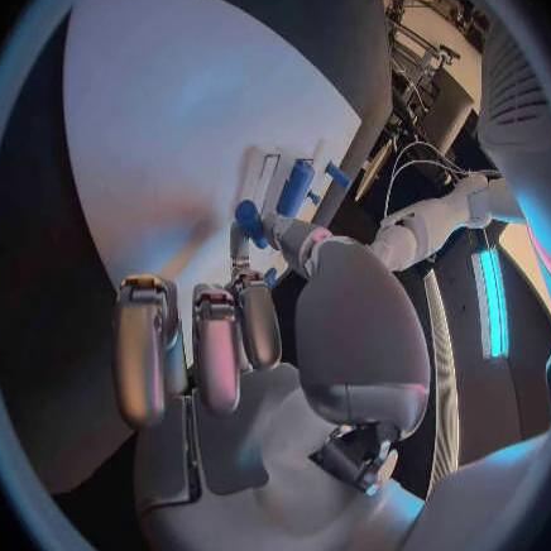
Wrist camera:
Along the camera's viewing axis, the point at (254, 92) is 0.085m out.
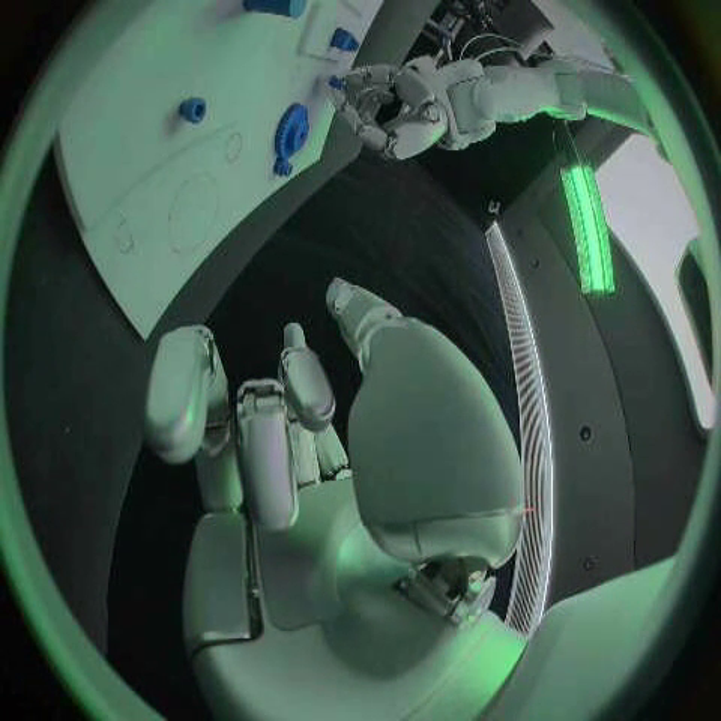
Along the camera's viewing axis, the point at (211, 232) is 0.166m out.
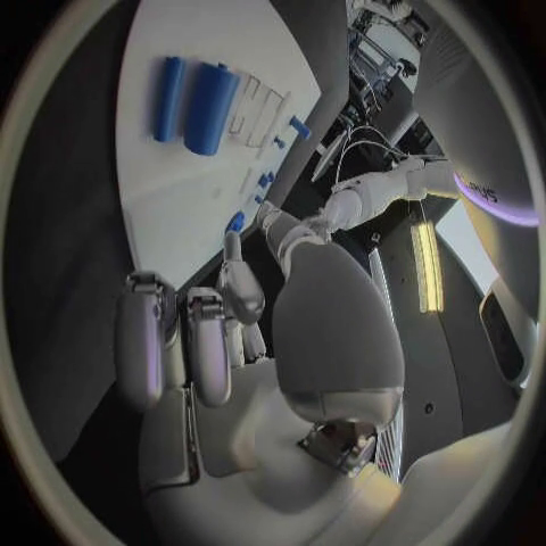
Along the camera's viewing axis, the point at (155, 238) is 0.153m out.
